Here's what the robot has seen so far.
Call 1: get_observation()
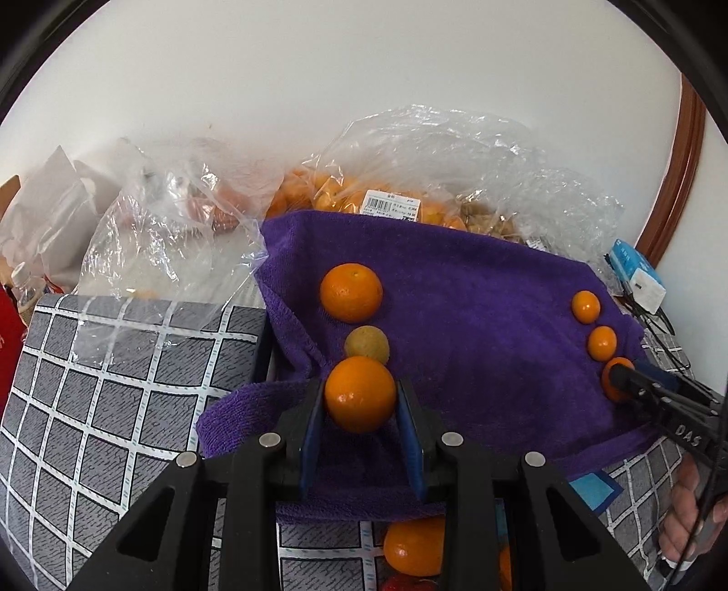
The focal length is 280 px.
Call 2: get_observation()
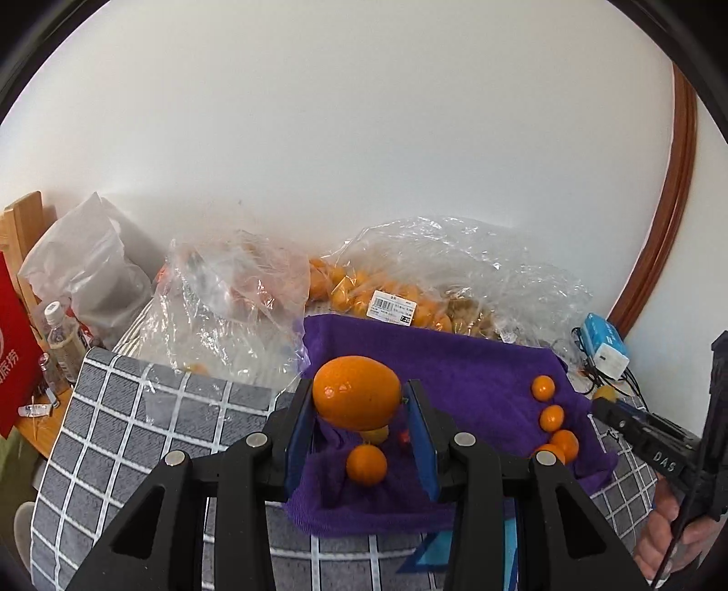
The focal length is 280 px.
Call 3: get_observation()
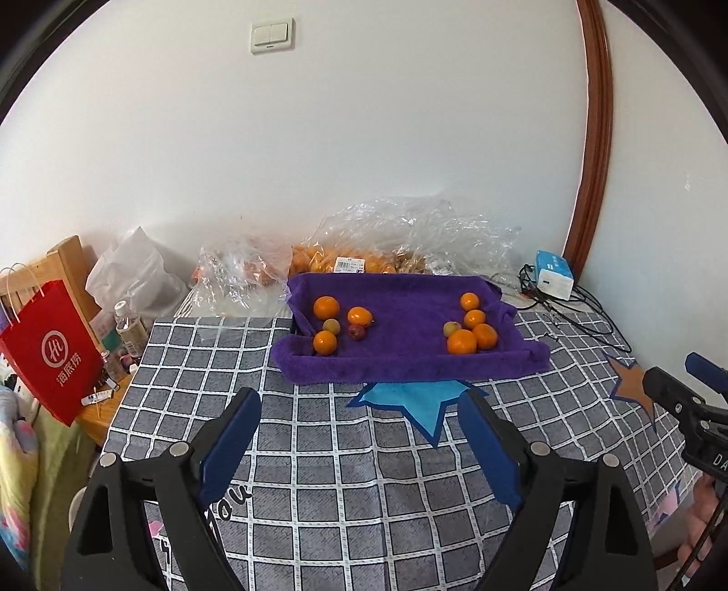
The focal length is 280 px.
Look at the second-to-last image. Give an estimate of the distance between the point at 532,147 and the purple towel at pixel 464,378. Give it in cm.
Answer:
37.0 cm.
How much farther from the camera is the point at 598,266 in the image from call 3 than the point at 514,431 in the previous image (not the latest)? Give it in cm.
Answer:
28.8 cm.
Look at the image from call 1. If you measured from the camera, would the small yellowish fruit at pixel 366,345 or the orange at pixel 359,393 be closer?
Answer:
The orange.
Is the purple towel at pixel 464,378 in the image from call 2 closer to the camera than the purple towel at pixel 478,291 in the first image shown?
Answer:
No.
